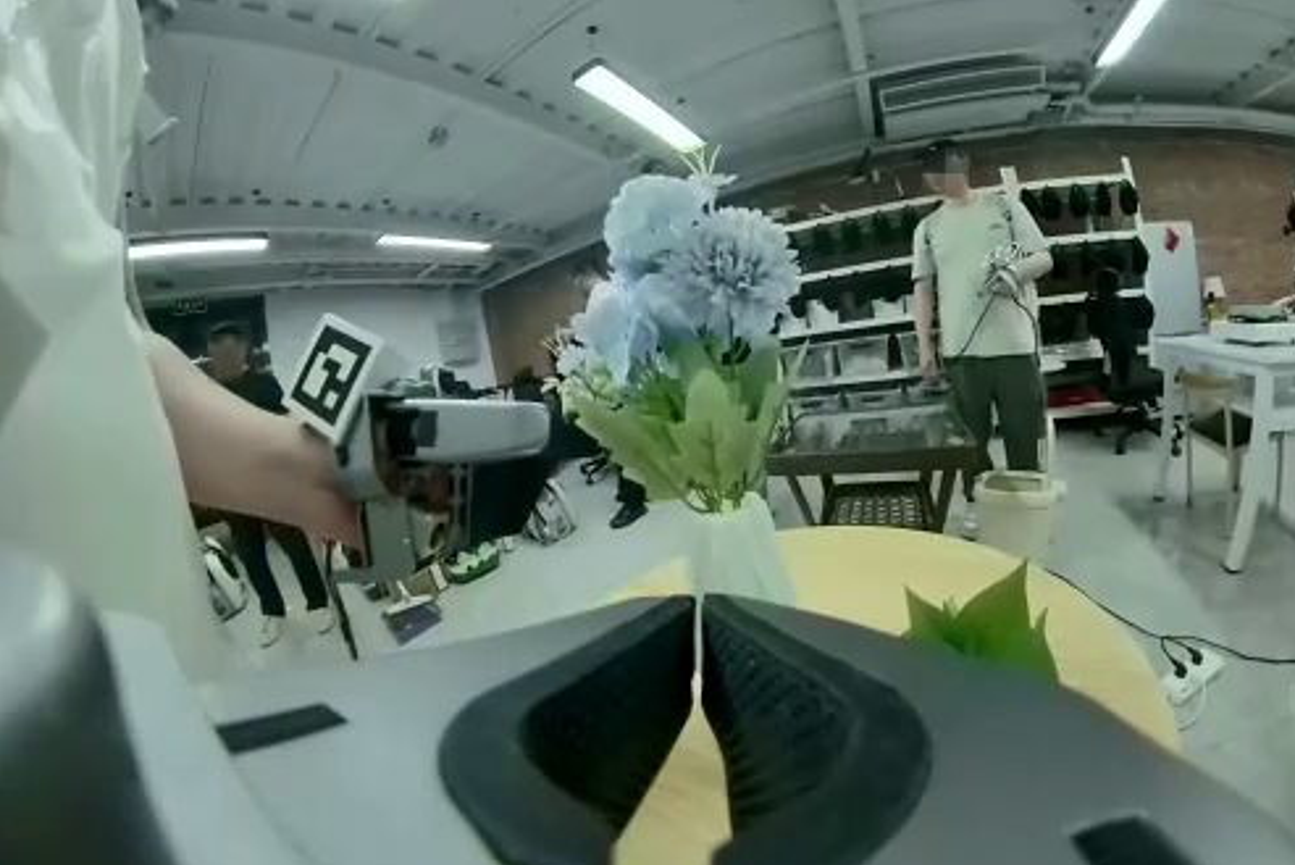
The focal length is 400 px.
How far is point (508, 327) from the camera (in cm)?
507.9
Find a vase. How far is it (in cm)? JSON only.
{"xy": [731, 545], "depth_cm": 20.8}
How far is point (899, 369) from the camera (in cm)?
285.4
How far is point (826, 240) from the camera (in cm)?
289.9
